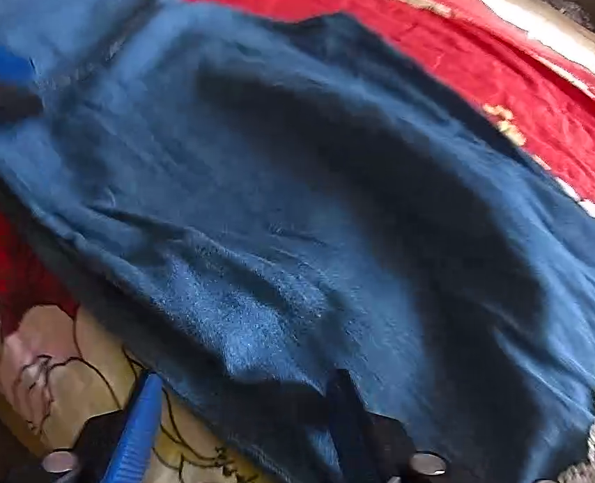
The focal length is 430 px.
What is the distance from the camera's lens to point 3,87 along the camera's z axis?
156 mm

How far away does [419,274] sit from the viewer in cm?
15.5

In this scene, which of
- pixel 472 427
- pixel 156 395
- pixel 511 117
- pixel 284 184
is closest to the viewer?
pixel 156 395

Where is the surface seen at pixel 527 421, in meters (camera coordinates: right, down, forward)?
(0.079, 0.056, 0.119)

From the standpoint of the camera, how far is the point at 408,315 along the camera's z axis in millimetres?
146

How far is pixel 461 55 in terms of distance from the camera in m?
0.362

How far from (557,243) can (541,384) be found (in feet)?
0.197

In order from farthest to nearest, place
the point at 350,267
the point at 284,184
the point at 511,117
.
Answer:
the point at 511,117, the point at 284,184, the point at 350,267

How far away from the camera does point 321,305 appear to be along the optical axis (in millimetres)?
139

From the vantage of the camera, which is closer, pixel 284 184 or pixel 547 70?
pixel 284 184

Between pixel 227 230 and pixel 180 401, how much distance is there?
0.213ft

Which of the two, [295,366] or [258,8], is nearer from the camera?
[295,366]

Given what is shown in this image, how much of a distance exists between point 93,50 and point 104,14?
4.3 cm

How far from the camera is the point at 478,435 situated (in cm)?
12.4

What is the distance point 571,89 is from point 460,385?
0.433 meters

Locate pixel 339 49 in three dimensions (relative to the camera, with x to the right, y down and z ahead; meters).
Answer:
(0.028, -0.114, 0.238)

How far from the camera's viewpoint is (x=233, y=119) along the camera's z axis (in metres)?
0.196

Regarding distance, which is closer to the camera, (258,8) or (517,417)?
(517,417)

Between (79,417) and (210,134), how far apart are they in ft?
0.438

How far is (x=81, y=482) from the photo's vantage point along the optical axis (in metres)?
0.064

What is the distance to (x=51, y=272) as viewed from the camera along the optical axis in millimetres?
144

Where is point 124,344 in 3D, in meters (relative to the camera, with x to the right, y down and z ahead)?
(-0.058, 0.035, 0.135)

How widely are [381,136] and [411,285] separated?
61mm
